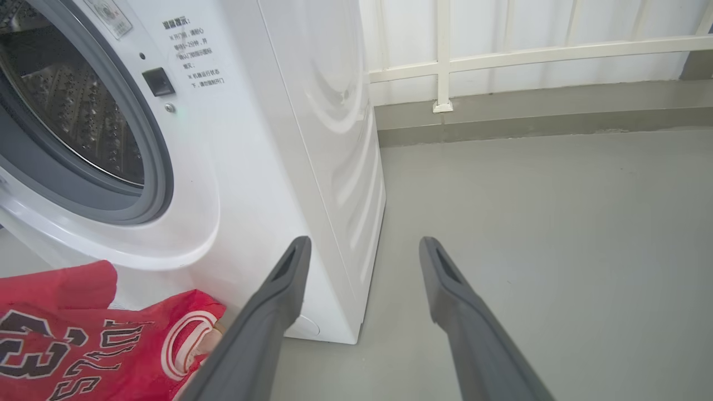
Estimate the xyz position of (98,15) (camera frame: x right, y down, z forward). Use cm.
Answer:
(-20.1, -14.5, 19.8)

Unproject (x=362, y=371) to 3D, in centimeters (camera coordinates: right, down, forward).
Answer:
(1.1, 27.0, 42.6)

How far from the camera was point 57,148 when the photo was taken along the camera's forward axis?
15.38 inches

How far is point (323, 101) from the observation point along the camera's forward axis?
0.324 m

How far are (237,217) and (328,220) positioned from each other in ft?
0.342

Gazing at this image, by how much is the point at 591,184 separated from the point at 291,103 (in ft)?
2.465

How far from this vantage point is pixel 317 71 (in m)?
0.306

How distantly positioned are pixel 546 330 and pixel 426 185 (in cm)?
43.7

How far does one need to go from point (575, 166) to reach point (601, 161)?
0.069 m

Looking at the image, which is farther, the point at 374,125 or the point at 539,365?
the point at 374,125

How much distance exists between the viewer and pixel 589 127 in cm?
78.4

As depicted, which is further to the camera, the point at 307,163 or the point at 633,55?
the point at 633,55

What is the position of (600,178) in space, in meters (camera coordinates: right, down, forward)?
(0.608, -0.055, 0.655)

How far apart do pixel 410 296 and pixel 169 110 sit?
465 millimetres

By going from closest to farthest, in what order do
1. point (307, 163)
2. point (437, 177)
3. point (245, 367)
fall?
point (245, 367), point (307, 163), point (437, 177)

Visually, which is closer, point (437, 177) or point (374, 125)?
point (374, 125)

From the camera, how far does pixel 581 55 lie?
78.2cm

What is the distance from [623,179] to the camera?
2.094 feet

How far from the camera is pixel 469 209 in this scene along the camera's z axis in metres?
0.665

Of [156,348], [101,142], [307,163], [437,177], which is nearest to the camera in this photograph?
[307,163]

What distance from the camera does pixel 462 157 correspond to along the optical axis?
84.3cm

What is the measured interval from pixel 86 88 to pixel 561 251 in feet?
3.102

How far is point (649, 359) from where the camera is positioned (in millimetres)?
354
